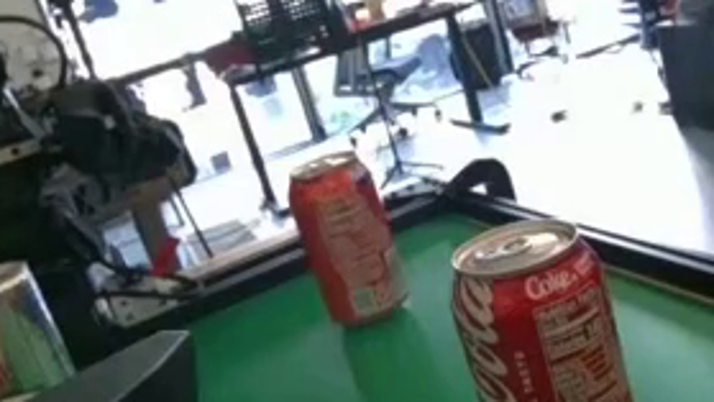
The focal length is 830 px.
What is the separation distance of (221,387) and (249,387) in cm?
2.5

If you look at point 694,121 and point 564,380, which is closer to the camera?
point 564,380

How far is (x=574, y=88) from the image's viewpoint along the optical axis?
14.456 feet

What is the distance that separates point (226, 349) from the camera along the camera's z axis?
634mm

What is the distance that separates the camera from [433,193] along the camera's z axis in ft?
2.61

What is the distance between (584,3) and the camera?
4777 millimetres

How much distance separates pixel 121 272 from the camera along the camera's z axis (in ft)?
2.33

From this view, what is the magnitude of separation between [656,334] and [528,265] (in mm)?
190

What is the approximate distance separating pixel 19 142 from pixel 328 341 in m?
0.25

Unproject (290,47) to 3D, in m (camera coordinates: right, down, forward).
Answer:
(-0.267, -0.635, 3.533)

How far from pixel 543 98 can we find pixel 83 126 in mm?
4035

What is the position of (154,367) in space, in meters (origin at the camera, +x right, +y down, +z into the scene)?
(-0.021, 0.017, 0.088)

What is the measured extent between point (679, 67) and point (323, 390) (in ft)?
10.93

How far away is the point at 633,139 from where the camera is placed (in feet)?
11.48

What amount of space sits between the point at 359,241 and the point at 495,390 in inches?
10.34

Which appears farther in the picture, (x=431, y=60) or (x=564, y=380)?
(x=431, y=60)

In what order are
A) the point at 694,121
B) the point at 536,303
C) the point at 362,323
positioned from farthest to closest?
1. the point at 694,121
2. the point at 362,323
3. the point at 536,303

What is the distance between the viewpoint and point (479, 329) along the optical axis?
0.31 metres

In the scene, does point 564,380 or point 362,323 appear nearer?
point 564,380

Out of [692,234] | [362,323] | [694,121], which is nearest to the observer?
[362,323]

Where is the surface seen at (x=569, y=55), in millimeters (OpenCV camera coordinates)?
(1233, -840, 4742)

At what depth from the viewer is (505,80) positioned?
180.82 inches

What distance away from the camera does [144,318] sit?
0.70 metres
